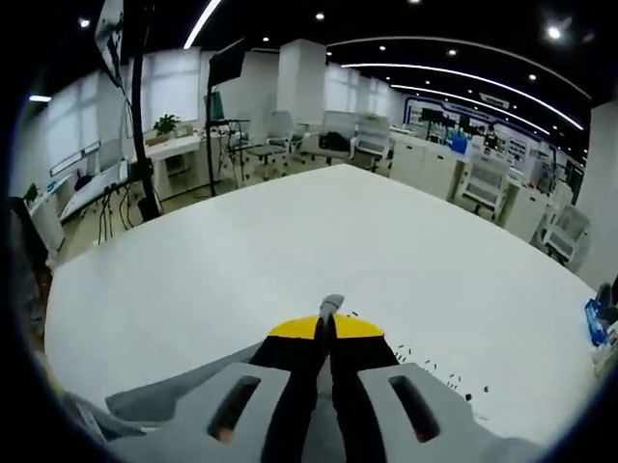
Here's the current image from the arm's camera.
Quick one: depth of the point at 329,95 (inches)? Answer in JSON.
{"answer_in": 183.4}
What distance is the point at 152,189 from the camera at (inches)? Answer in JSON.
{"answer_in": 21.4}
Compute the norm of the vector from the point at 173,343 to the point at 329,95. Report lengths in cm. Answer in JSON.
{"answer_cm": 576.6}
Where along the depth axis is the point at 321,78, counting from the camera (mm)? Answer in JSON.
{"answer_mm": 3552}
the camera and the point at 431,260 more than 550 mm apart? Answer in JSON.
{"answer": false}
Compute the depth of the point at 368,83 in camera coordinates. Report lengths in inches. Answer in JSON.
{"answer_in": 202.7}
